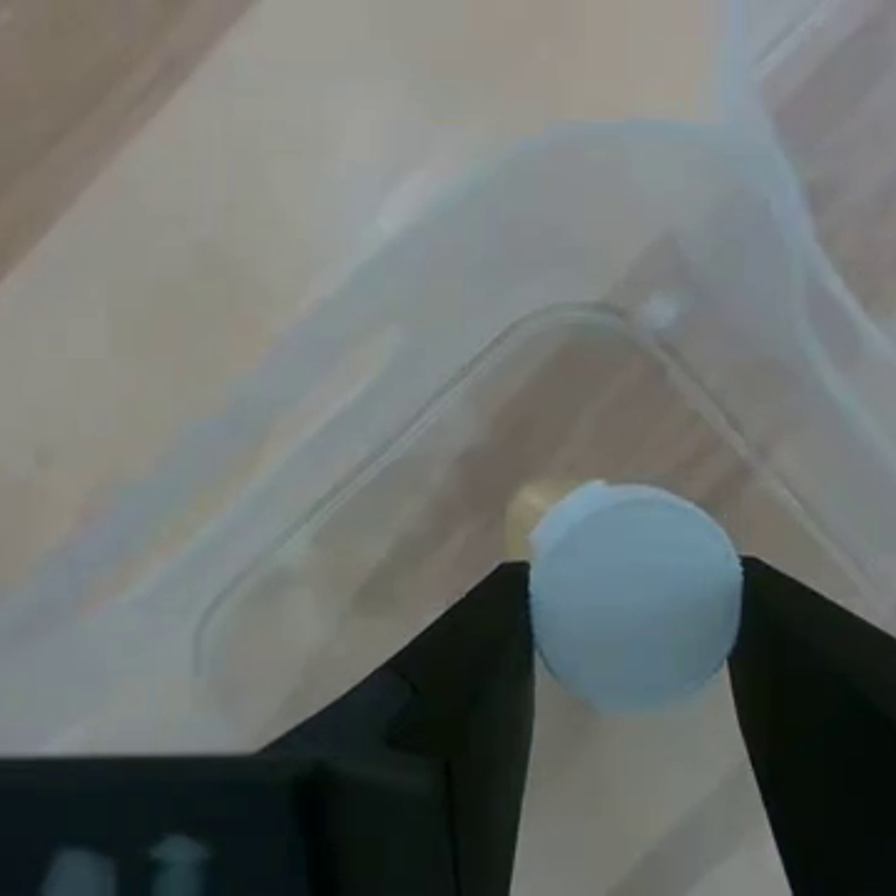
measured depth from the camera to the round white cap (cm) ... 9.4
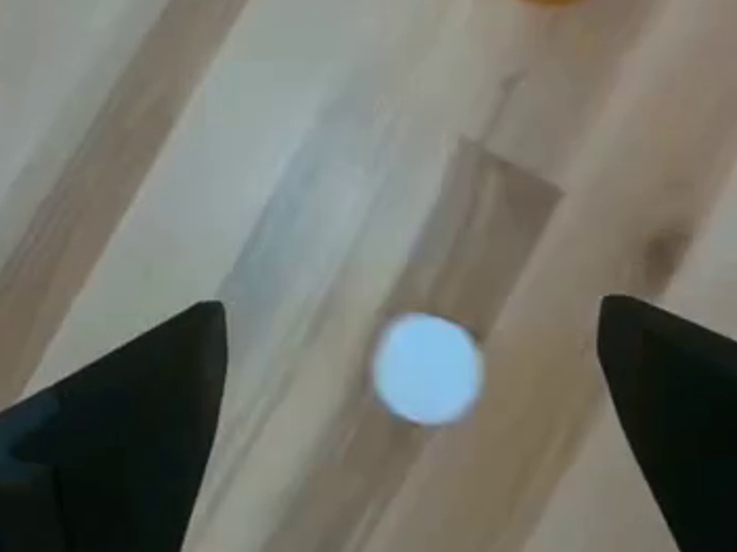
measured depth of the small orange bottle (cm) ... 16.9
